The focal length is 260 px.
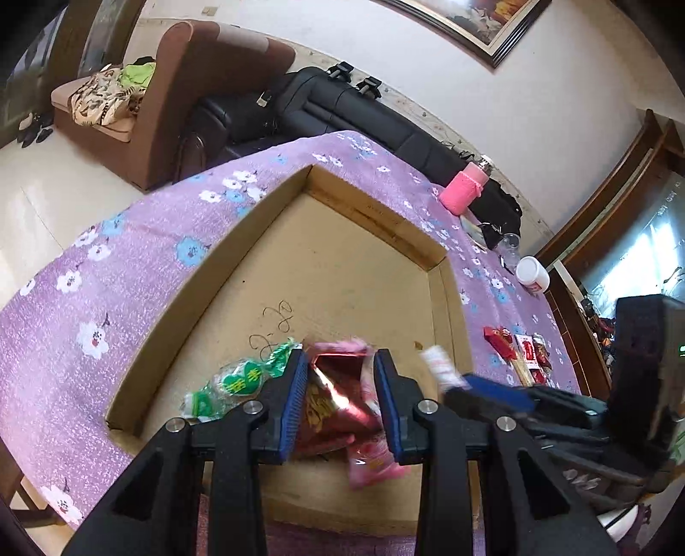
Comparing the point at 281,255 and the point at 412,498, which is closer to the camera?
the point at 412,498

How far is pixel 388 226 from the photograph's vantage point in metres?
0.300

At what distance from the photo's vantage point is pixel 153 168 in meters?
0.960

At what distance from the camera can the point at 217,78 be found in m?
0.846

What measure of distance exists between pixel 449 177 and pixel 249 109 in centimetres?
118.5

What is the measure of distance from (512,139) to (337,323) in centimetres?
188.1

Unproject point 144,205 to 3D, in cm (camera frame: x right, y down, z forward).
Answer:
(-15.0, -6.3, 15.3)

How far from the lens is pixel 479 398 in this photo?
12.0cm

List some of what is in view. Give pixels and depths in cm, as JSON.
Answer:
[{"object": "black sofa", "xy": [343, 111], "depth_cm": 125.1}, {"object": "pink bottle", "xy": [465, 193], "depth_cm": 58.3}, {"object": "shallow cardboard box", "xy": [377, 218], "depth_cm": 29.6}, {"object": "green wrapped candy", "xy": [240, 383], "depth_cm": 11.0}, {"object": "pink packet", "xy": [373, 460], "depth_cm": 11.5}, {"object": "white jar", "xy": [533, 276], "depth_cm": 57.7}]

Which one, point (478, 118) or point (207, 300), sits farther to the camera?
point (478, 118)

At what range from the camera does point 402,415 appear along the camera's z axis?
7.4 cm

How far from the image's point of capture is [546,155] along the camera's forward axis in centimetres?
124.2

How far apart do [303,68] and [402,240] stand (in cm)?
158.1

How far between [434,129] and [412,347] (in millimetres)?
1686

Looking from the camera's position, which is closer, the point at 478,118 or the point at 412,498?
the point at 412,498

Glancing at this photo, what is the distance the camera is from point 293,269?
203 mm

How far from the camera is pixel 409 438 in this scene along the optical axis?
6.7 centimetres

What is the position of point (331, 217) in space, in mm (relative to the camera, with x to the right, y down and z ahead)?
(-10, -76, 281)
